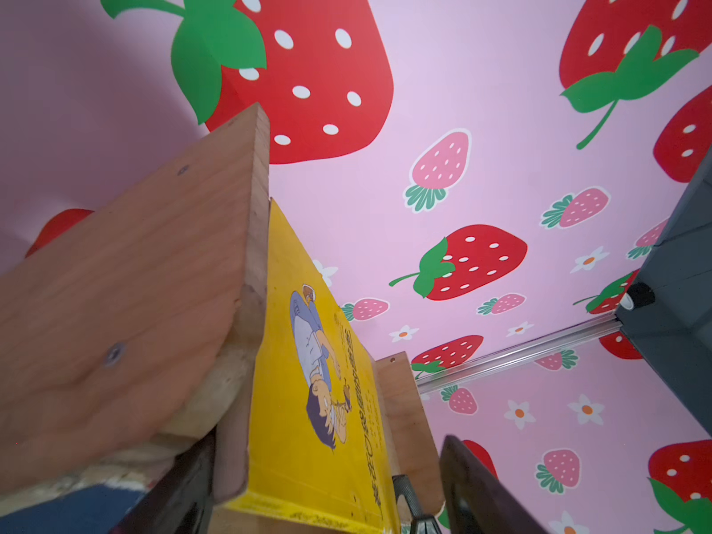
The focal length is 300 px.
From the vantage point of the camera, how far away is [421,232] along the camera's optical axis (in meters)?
0.429

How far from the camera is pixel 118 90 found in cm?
22.7

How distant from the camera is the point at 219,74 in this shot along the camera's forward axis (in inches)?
9.44

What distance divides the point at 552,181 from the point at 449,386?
1.921 feet

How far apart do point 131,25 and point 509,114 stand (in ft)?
1.124

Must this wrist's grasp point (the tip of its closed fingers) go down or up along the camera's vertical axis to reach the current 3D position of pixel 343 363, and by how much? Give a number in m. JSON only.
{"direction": "down", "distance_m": 0.020}

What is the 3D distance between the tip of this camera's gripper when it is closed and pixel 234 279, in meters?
0.061

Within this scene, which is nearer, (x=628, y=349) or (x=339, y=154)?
(x=339, y=154)

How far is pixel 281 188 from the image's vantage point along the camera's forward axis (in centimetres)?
32.8

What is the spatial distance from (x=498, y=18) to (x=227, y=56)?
8.81 inches

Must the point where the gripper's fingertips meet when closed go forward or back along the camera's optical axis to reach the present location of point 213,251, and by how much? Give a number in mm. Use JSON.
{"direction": "forward", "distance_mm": 23}

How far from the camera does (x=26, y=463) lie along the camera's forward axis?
3.42 inches

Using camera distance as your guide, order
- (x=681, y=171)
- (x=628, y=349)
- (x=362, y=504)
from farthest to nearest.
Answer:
(x=628, y=349), (x=681, y=171), (x=362, y=504)

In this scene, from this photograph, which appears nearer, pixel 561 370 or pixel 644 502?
pixel 644 502

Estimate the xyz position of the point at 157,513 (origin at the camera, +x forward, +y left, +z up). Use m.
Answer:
(0.058, 0.043, -0.050)

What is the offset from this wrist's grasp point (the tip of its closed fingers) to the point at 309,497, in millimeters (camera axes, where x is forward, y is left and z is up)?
(28, 10, -35)

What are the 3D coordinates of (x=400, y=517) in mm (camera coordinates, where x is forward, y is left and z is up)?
(255, -38, -204)

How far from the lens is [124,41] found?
209 millimetres

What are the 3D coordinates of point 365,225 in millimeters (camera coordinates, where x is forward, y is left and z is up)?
(395, -9, 49)

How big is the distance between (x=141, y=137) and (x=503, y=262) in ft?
1.715

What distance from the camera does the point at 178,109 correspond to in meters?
0.248

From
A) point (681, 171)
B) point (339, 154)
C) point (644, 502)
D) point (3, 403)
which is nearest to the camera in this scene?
point (3, 403)

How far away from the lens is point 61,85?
0.705 ft

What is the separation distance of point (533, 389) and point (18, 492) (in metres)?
0.896

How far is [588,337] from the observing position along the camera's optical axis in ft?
2.552

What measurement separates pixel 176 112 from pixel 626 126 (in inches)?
19.07
